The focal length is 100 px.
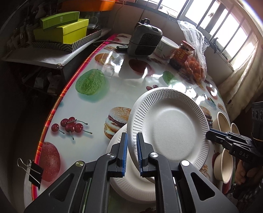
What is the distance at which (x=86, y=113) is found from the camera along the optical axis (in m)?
0.191

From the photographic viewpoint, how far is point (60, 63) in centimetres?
24.1

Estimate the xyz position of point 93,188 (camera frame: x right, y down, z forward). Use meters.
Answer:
(-0.022, 0.046, 0.043)

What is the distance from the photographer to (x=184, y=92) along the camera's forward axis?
32.7 cm

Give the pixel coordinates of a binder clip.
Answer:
[33,170]

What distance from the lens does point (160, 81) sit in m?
0.310

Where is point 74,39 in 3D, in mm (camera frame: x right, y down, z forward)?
(-228, -284, 286)

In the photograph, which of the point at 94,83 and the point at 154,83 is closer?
the point at 94,83

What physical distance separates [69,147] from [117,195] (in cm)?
12.5

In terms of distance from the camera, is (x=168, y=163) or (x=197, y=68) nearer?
(x=168, y=163)

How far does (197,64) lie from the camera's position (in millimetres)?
377

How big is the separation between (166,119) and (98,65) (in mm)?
234

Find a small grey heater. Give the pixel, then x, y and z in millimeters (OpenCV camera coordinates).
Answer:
(144,41), at (47, -229, 276)

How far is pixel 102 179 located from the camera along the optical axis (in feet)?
0.171

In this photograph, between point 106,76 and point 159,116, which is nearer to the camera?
point 159,116

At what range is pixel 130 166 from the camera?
0.154 metres

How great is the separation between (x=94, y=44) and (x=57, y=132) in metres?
0.441

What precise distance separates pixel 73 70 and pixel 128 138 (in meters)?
0.401

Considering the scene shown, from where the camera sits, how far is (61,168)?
126 mm

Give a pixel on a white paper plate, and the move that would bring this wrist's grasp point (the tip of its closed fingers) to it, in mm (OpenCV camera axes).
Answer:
(172,126), offset (73, -6, 33)
